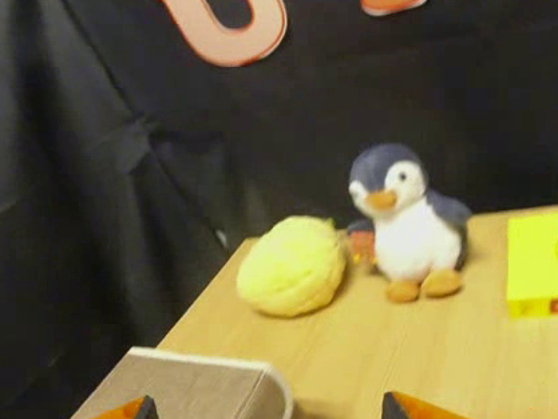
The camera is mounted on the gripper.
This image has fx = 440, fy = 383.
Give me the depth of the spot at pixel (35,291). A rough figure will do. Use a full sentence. The depth of the spot at pixel (35,291) is 36 in.
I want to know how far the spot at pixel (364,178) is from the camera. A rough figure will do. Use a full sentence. The picture puts the spot at pixel (364,178) at a depth of 23 in.
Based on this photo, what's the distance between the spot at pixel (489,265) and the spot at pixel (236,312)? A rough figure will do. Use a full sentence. Between the spot at pixel (489,265) and the spot at pixel (236,312), the distance is 17 in.
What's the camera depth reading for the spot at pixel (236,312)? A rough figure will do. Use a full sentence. The spot at pixel (236,312) is at a depth of 30 in.
